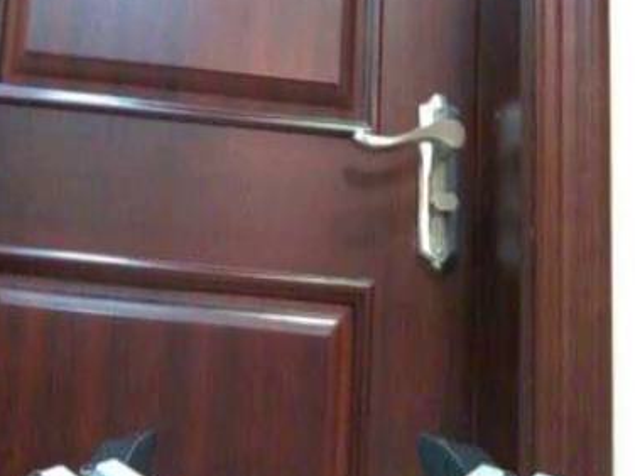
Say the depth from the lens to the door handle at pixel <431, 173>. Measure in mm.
About 633 mm.
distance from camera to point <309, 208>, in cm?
About 61.8 cm.
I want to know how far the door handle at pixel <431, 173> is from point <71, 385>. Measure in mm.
About 429 mm.
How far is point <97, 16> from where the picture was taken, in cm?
About 60.8 cm.
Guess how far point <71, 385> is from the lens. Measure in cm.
About 55.7 cm.
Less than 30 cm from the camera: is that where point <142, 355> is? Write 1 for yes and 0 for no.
0
